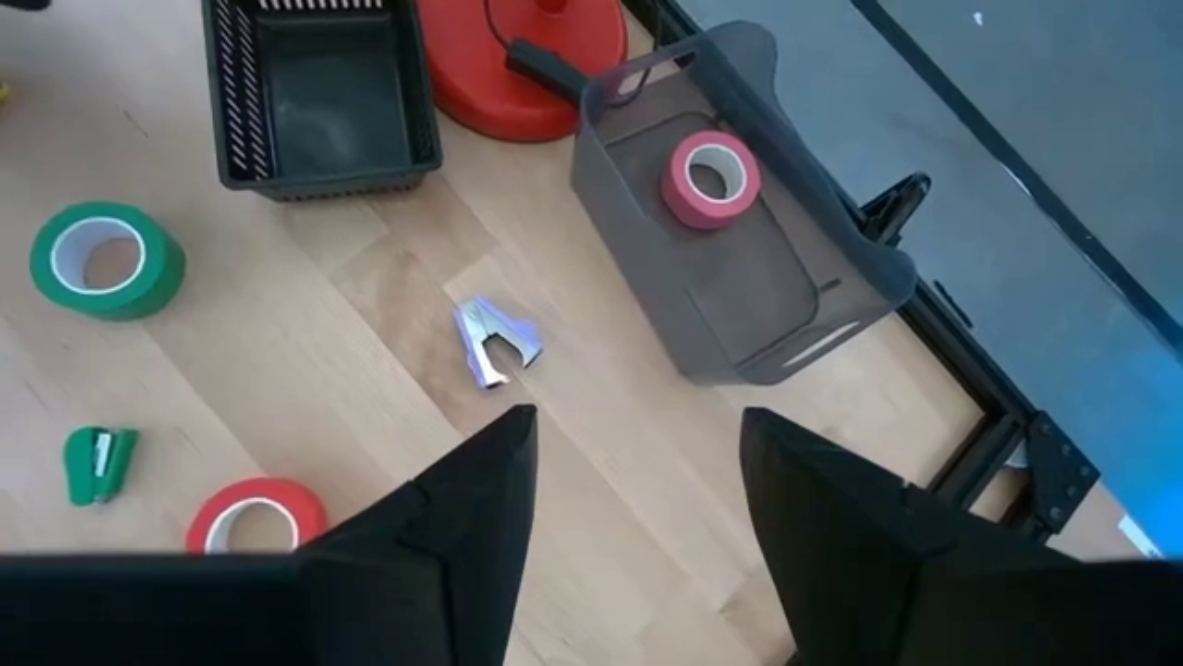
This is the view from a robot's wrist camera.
sensor-to-grey bin distance - 417mm
sensor-to-basket seen at (326, 132) distance - 377mm
depth reading for the purple staple remover - 359mm
the basket seen at (326, 132) / the pink tape roll seen at (712, 148) distance - 250mm
the pink tape roll grasp width - 67mm
